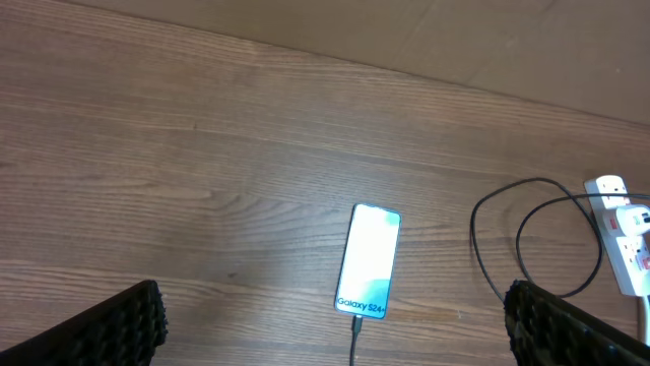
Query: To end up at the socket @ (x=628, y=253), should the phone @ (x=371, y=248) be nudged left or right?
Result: right
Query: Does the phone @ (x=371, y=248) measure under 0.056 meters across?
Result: no
